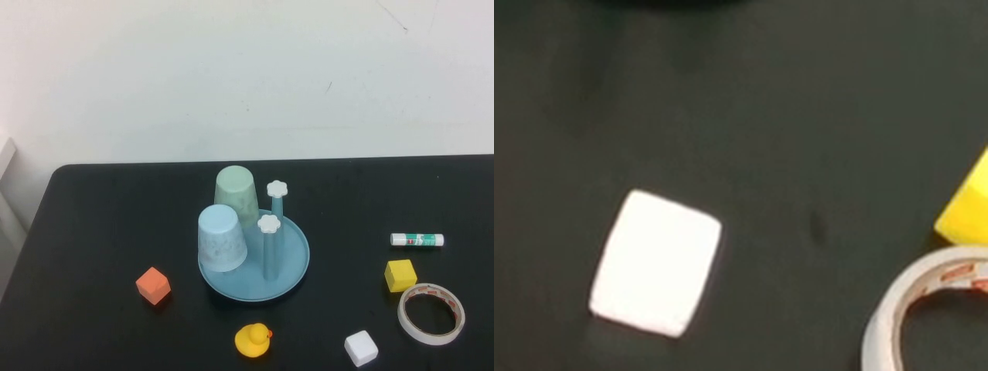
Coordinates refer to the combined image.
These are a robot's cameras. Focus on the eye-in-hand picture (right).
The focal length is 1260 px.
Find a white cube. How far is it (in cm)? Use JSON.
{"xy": [656, 265], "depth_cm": 42.3}
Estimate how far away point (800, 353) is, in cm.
44.8
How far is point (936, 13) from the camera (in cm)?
56.9
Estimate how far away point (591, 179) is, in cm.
46.0
